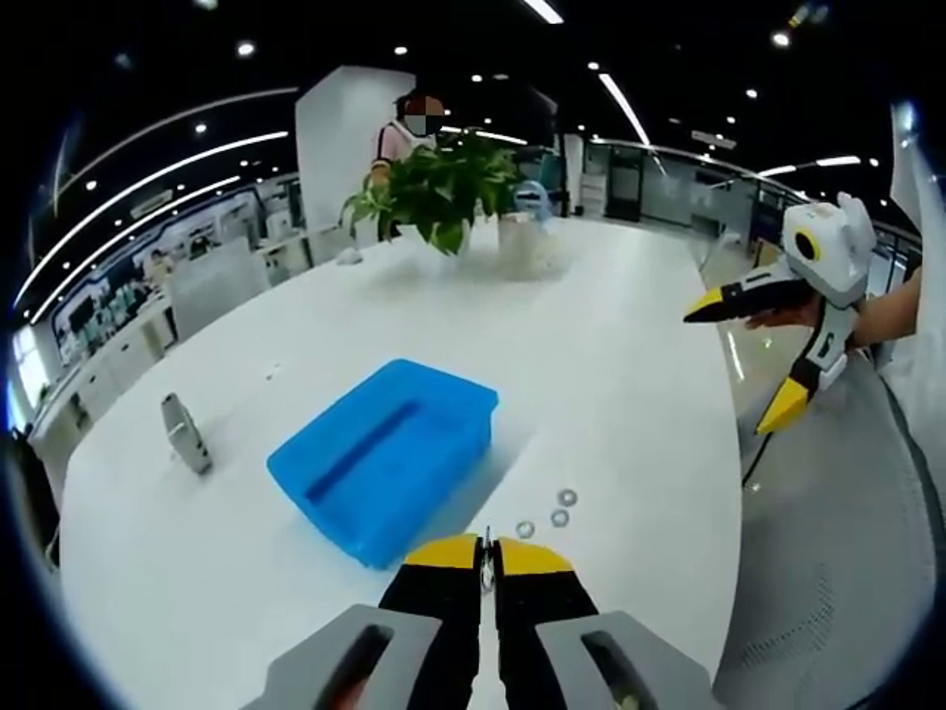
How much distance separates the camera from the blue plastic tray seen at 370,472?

Maybe 257mm.

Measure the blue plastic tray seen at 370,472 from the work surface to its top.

I'd say 50mm.

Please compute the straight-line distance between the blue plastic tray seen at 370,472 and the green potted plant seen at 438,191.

About 478mm.

